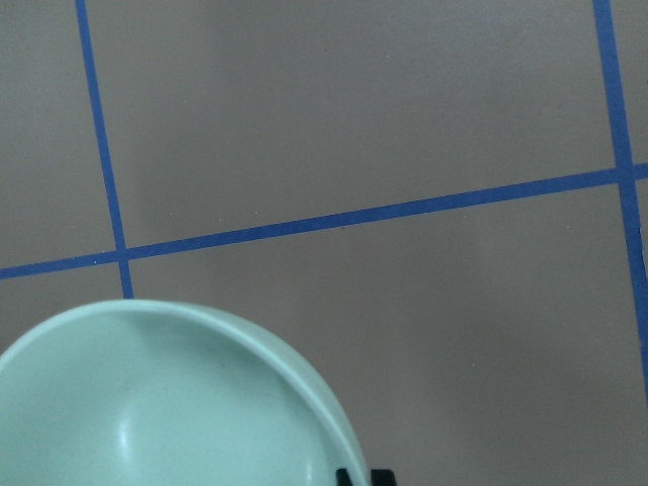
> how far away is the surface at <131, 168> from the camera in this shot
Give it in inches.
16.0
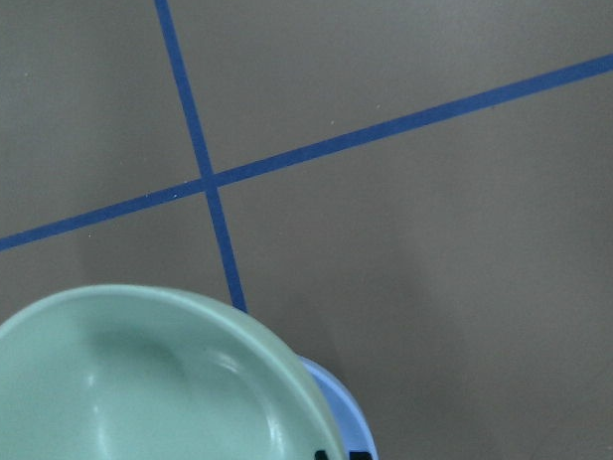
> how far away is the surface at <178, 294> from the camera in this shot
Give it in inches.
7.1
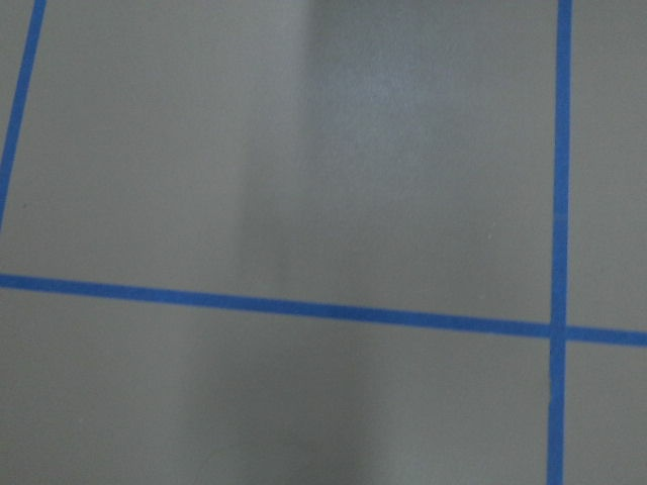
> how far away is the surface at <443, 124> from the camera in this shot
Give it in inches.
13.2
